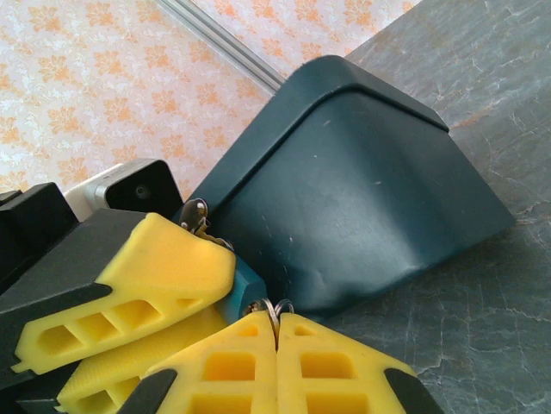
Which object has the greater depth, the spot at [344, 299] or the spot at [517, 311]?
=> The spot at [517, 311]
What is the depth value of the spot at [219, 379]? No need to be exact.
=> 7 centimetres
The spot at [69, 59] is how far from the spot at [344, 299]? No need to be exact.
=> 73 centimetres
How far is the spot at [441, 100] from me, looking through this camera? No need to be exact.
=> 29 centimetres
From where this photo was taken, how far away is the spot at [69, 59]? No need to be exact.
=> 63 centimetres
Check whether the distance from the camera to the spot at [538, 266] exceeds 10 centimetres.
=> Yes
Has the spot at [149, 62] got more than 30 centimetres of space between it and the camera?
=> Yes
